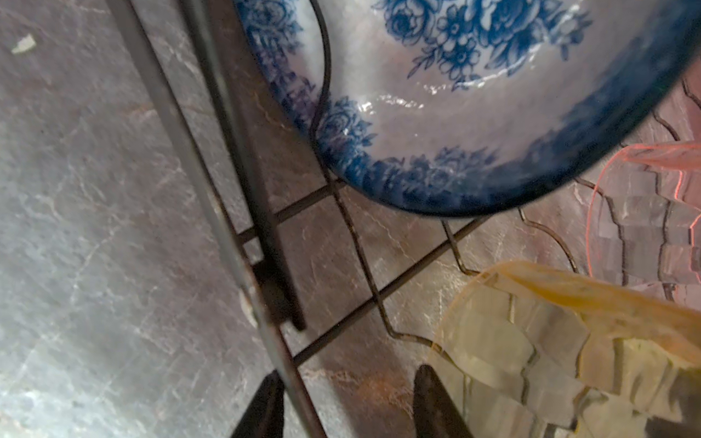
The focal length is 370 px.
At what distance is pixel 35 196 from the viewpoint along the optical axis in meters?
0.102

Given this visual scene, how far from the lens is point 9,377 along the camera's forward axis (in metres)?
0.103

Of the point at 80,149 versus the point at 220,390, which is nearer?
the point at 80,149

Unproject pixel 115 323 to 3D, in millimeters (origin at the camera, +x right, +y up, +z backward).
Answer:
(-69, -28, -112)

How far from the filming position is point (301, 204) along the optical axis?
0.134 meters

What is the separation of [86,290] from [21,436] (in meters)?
0.037

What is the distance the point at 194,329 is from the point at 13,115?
0.076 m

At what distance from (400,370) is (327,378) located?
0.031 m

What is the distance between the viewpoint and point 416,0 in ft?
0.305

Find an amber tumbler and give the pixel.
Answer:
(625, 393)

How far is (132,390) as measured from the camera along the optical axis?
0.379ft

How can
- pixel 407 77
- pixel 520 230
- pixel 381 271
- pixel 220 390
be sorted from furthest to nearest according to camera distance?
pixel 520 230, pixel 381 271, pixel 220 390, pixel 407 77

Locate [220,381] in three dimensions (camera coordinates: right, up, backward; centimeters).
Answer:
(-4.2, -4.8, -12.6)

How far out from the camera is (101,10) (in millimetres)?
105

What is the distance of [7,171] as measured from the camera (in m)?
0.099

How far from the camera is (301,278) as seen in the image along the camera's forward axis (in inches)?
5.35

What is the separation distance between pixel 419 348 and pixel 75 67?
0.151 metres

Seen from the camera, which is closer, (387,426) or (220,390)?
(220,390)
